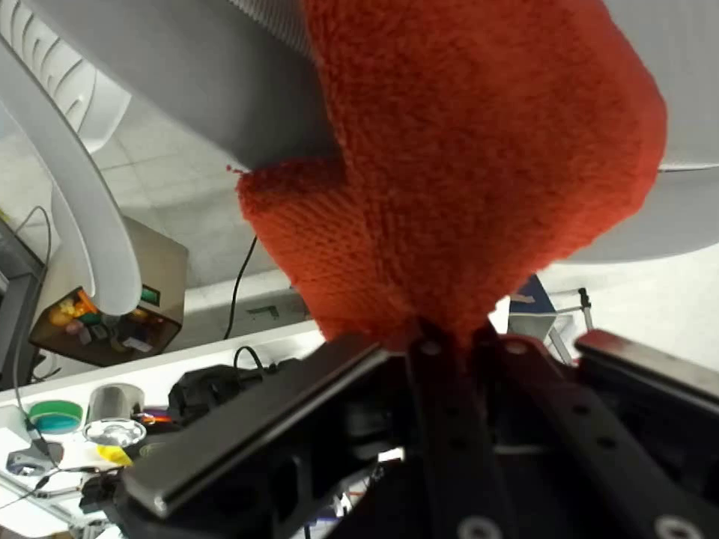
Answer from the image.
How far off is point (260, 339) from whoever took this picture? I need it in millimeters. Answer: Roughly 849mm
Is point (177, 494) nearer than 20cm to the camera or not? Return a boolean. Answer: True
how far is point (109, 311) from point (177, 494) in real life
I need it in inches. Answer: Roughly 14.4in
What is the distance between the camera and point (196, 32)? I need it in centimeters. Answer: Roughly 19.1cm
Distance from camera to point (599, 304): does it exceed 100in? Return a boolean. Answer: False
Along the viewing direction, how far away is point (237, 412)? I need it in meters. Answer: Roughly 0.103m
